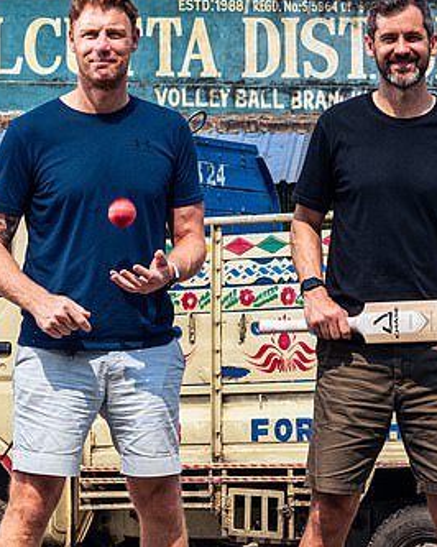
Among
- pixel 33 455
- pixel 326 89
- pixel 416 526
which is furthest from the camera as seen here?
pixel 326 89

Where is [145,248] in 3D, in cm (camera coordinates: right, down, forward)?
(-23, -8, 671)

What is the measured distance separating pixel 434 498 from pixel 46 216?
1508 mm

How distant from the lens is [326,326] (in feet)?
22.3

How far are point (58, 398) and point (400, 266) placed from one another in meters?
1.15

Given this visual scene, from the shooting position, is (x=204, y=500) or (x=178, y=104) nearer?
(x=204, y=500)

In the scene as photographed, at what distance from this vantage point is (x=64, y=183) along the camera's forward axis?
6684mm

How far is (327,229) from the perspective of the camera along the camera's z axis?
33.1 ft

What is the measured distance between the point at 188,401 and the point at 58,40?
8.67 m

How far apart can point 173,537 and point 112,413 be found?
45 centimetres

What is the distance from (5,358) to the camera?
10.6 meters

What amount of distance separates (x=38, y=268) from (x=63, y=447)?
0.56 metres

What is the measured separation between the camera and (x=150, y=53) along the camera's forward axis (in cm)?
1846

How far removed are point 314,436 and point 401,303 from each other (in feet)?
1.77

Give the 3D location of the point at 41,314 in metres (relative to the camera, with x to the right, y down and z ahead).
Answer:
(-0.53, 0.12, 6.47)

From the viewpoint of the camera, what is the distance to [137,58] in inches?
722

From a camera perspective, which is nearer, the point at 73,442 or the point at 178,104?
the point at 73,442

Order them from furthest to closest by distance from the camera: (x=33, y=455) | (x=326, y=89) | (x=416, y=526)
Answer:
(x=326, y=89), (x=416, y=526), (x=33, y=455)

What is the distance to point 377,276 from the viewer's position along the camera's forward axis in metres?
6.83

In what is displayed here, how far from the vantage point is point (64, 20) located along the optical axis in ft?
60.9

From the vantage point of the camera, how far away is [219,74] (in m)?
18.3

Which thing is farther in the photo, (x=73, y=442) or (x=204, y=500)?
(x=204, y=500)

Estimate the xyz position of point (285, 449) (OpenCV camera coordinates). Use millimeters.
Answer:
(314, 826, 10203)
